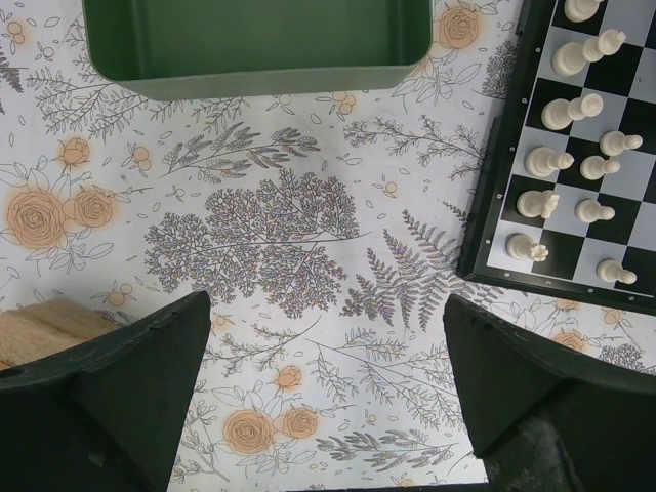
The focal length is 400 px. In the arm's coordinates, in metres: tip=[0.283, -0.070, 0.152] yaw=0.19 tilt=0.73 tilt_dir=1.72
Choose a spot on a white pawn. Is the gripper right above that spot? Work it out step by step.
White pawn: pixel (611, 271)
Spot straight below the gripper: (319, 249)
Error right in the image ≈ 0.204 m
Error up in the image ≈ -0.011 m
Image right, in the arm's axes = (cos(yaw), sin(yaw)) = (cos(0.19), sin(0.19)) = (0.982, 0.189)
Image up, in the arm's axes = (-sin(yaw), cos(yaw)) = (-0.189, 0.982)
Move = error right × image right + error up × image up = 0.204 × (0.982, 0.189) + (-0.011) × (-0.189, 0.982) = (0.202, 0.028) m
Target = tip + move = (0.283, -0.070) + (0.202, 0.028) = (0.485, -0.042) m
Distance to move = √(0.202² + 0.028²) = 0.204 m
Lined up (within 0.02 m)? 0.204 ≥ 0.02, so no
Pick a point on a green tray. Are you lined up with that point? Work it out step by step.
Green tray: pixel (169, 50)
Spot straight below the gripper: (319, 249)
Error right in the image ≈ -0.101 m
Error up in the image ≈ 0.133 m
Image right, in the arm's axes = (cos(yaw), sin(yaw)) = (cos(0.19), sin(0.19)) = (0.982, 0.189)
Image up, in the arm's axes = (-sin(yaw), cos(yaw)) = (-0.189, 0.982)
Move = error right × image right + error up × image up = -0.101 × (0.982, 0.189) + 0.133 × (-0.189, 0.982) = (-0.124, 0.112) m
Target = tip + move = (0.283, -0.070) + (-0.124, 0.112) = (0.159, 0.042) m
Distance to move = √((-0.124)² + 0.112²) = 0.167 m
Lined up (within 0.02 m)? 0.167 ≥ 0.02, so no
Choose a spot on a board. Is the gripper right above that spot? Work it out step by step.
Board: pixel (622, 77)
Spot straight below the gripper: (319, 249)
Error right in the image ≈ 0.198 m
Error up in the image ≈ 0.118 m
Image right, in the arm's axes = (cos(yaw), sin(yaw)) = (cos(0.19), sin(0.19)) = (0.982, 0.189)
Image up, in the arm's axes = (-sin(yaw), cos(yaw)) = (-0.189, 0.982)
Move = error right × image right + error up × image up = 0.198 × (0.982, 0.189) + 0.118 × (-0.189, 0.982) = (0.172, 0.153) m
Target = tip + move = (0.283, -0.070) + (0.172, 0.153) = (0.455, 0.083) m
Distance to move = √(0.172² + 0.153²) = 0.230 m
Lined up (within 0.02 m)? 0.230 ≥ 0.02, so no
